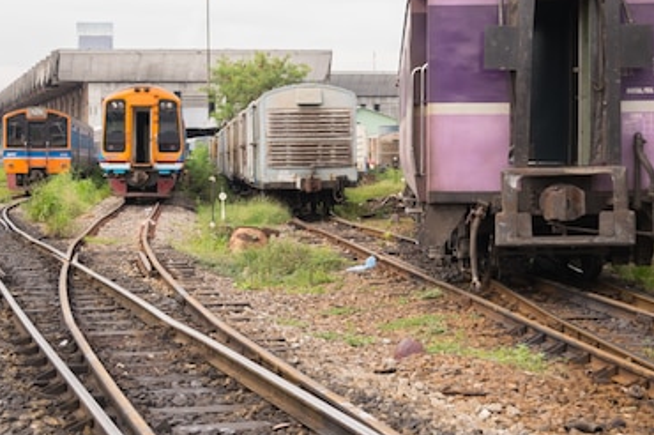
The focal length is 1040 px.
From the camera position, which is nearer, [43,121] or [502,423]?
[502,423]

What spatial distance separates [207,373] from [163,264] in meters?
6.88

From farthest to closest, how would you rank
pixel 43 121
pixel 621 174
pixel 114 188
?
pixel 43 121 > pixel 114 188 > pixel 621 174

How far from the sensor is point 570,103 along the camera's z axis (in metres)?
11.7

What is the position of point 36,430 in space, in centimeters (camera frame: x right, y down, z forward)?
(-172, 126, 608)

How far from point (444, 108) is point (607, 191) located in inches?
67.0

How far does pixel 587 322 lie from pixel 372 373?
2.52 metres

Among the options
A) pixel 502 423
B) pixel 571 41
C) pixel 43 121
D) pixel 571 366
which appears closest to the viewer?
pixel 502 423

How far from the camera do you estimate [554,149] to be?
12.1 meters

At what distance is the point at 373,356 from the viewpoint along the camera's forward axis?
825 centimetres

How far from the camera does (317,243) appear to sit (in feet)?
58.0

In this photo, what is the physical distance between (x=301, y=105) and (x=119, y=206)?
23.4 feet

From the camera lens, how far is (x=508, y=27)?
31.6 feet

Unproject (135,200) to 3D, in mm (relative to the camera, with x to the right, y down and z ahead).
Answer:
(-5592, -489, 29968)

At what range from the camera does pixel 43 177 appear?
3522cm

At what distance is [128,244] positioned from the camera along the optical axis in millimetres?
17421

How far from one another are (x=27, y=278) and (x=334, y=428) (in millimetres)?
8404

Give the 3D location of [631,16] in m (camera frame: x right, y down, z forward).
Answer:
(2.87, -1.90, 9.92)

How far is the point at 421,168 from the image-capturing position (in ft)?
34.7

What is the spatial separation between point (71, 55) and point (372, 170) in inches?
855

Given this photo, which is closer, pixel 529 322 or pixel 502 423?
pixel 502 423

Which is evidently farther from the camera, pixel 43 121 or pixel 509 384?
pixel 43 121

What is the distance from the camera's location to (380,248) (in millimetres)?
16198
